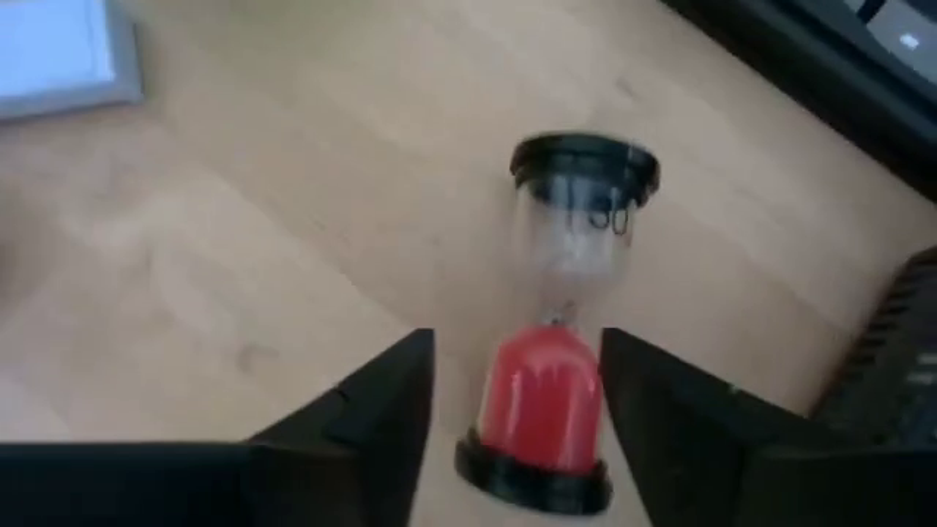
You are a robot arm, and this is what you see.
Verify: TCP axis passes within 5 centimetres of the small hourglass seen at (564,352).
Yes
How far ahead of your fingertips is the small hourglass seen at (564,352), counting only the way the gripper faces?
2.7 centimetres
